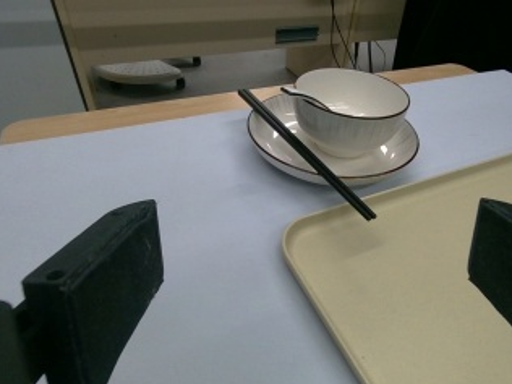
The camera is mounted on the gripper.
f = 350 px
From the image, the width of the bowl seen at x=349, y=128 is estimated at 4.0 inches.
